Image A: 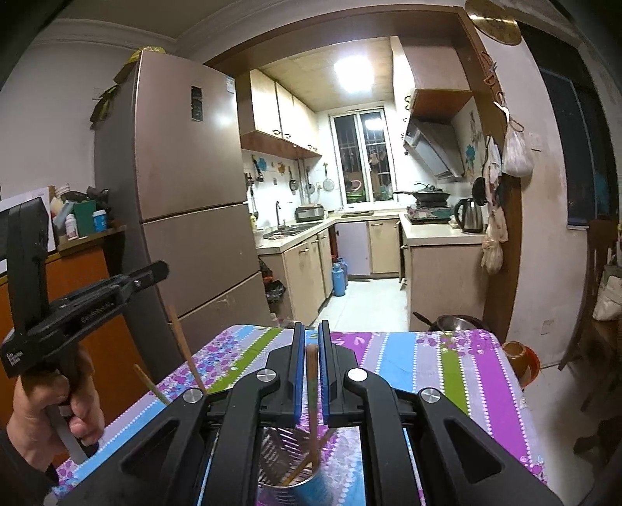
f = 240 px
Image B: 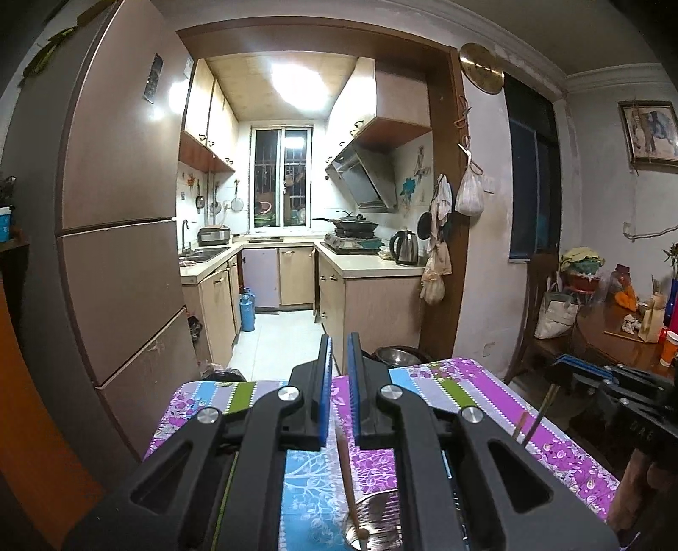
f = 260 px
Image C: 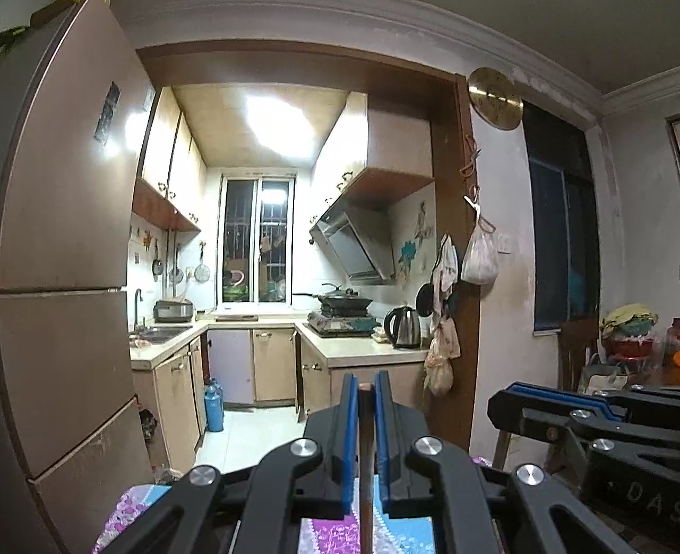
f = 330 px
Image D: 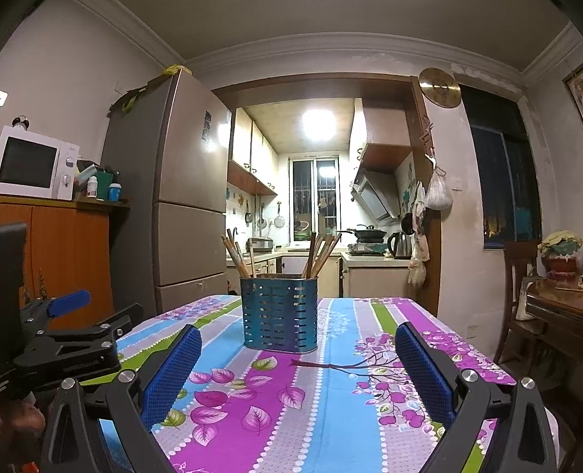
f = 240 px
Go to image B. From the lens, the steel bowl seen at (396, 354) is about 152 cm away.
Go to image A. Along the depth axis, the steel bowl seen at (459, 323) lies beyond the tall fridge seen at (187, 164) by 47 cm.
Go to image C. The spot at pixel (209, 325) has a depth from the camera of 263 cm.
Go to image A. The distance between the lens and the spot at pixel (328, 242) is 256 cm.
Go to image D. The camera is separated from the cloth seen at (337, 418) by 21 cm.
